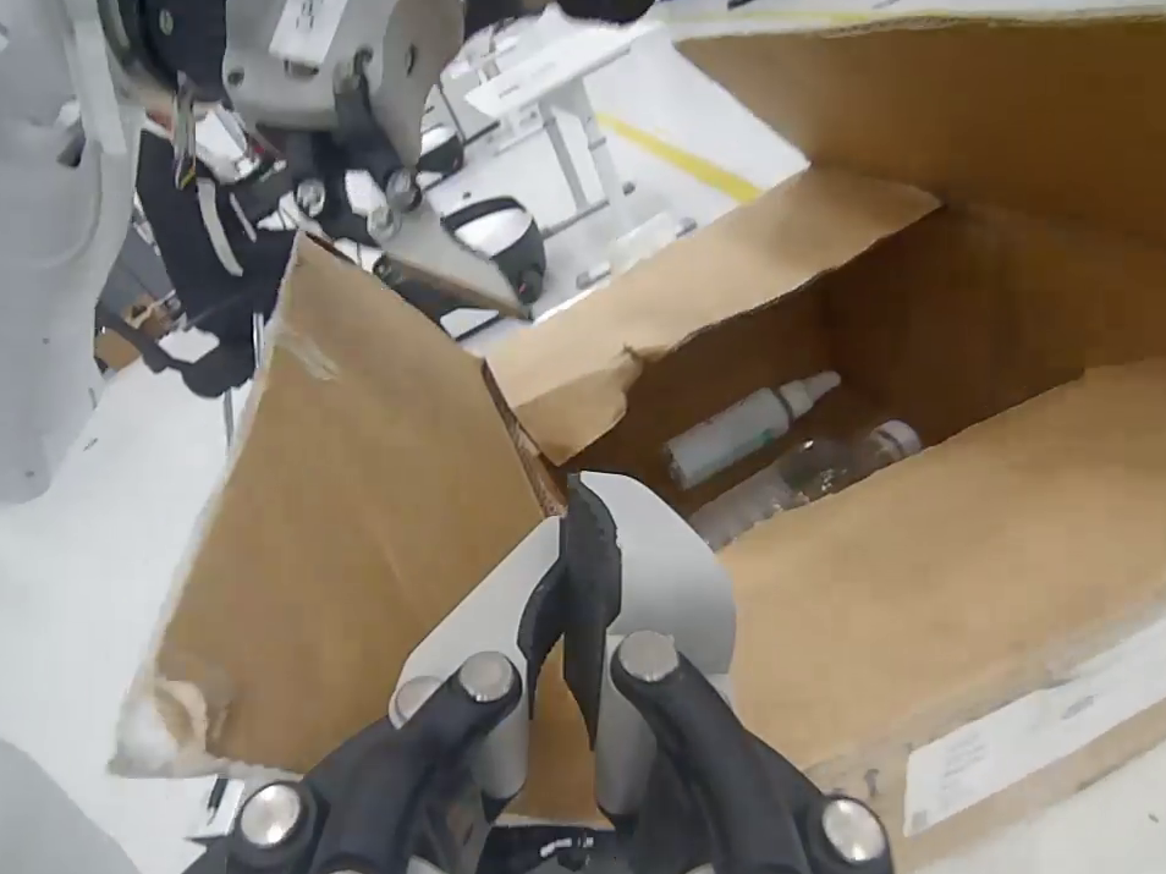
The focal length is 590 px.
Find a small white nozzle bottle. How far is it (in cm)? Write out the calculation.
Position in the image: (749, 423)
Edges: (669, 472), (839, 375)
Span in the image = sqrt((839 - 669)**2 + (472 - 375)**2) = 196 px
True span ~ 14.5 cm
Depth = focal length * true span / span in the image = 590 * 14.5 / 196 = 43.6 cm
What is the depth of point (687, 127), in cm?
283.4
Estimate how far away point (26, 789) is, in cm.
32.6
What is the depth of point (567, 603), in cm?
11.2
